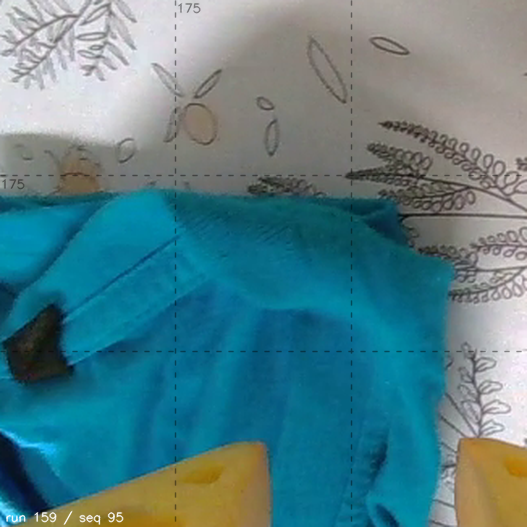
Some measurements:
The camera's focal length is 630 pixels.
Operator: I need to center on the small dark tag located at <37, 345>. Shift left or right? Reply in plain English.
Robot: Left.
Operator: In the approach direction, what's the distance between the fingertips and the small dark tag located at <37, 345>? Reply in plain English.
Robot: Approximately 0.049 m.
